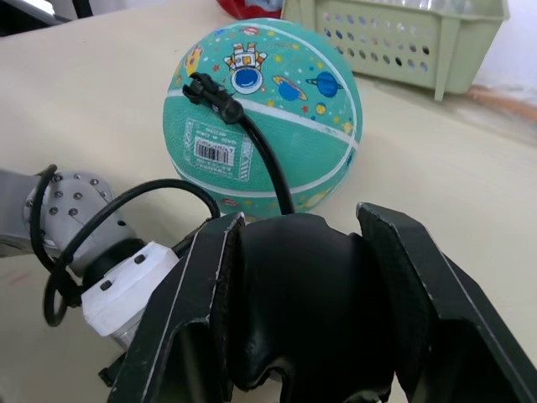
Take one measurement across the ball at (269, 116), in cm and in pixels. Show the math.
True size ~ 15.3 cm
Edge pixels: (165, 134), (359, 101)
Size in pixels = sqrt((359 - 165)**2 + (134 - 101)**2) = 197 px
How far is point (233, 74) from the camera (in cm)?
22.1
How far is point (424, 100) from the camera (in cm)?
48.0
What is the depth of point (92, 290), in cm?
16.8
